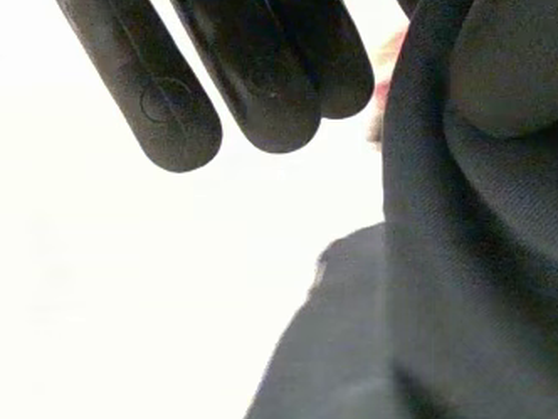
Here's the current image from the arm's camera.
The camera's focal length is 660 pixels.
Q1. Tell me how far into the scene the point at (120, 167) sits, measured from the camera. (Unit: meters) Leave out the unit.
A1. 0.799

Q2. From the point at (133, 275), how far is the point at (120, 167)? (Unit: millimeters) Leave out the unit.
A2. 126

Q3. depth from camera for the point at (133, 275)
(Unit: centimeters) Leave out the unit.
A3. 78.7

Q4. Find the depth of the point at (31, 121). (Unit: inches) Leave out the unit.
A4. 29.6

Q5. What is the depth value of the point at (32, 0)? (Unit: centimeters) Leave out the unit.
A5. 77.2

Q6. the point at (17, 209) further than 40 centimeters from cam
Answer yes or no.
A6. Yes.

